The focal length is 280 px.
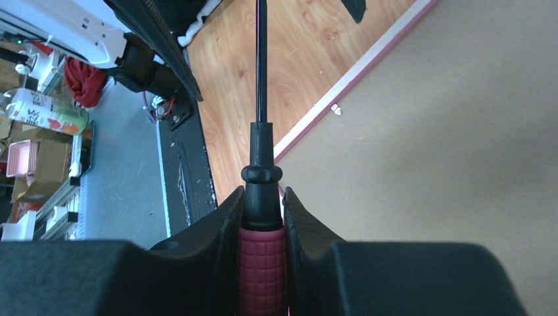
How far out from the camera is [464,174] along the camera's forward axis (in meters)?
0.251

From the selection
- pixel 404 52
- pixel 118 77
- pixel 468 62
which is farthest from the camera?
pixel 118 77

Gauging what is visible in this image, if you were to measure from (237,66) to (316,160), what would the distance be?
255 millimetres

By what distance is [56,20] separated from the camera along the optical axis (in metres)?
0.391

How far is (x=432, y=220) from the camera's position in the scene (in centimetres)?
25.8

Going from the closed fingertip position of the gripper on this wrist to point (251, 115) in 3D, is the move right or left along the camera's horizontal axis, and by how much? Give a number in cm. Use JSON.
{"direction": "left", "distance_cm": 3.5}

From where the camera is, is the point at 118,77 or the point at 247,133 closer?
the point at 247,133

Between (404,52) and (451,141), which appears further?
(404,52)

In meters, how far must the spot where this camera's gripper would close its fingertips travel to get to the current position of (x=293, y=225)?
0.057

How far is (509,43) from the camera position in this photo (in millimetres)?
256

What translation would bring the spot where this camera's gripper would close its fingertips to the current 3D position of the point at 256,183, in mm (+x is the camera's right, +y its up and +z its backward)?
(-2, 9, 38)

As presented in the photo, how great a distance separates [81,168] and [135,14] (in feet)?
2.772

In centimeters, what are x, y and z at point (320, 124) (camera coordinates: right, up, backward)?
(5.6, 4.1, -36.1)

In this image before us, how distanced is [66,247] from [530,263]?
29.0cm

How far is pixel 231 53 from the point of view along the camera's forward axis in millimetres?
525

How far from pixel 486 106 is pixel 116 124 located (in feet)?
2.654

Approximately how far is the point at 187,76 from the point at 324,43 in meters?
0.306

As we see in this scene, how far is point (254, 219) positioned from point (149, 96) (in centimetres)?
65.9

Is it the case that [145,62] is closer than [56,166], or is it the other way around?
[145,62]

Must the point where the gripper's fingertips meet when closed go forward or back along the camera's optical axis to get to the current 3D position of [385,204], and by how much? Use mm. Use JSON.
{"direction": "forward", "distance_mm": 137}

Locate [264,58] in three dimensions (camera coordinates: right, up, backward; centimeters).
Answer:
(-0.5, 4.2, -12.1)

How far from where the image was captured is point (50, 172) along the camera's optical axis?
7.283 feet

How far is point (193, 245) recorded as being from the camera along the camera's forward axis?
75 mm

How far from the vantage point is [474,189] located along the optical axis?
0.244m

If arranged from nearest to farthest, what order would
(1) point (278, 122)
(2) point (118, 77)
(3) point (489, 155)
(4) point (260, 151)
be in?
(4) point (260, 151) < (3) point (489, 155) < (1) point (278, 122) < (2) point (118, 77)

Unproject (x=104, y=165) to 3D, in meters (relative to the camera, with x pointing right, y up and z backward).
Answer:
(-0.457, -0.024, -0.746)

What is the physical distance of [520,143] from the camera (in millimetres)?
233
